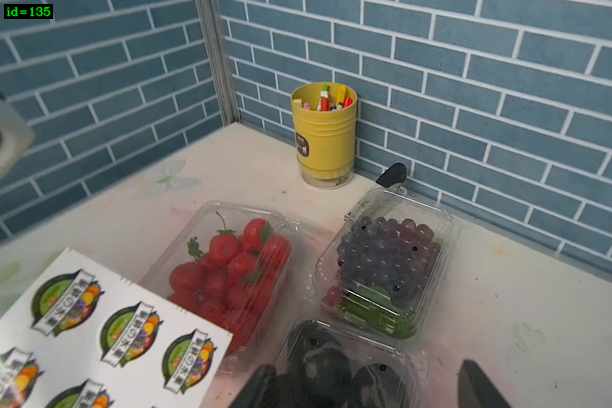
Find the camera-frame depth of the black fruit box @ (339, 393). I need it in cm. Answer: 32.1
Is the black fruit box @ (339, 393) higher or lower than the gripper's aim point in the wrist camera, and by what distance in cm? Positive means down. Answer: +22.1
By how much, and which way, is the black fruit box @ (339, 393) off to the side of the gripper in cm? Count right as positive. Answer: -1.8
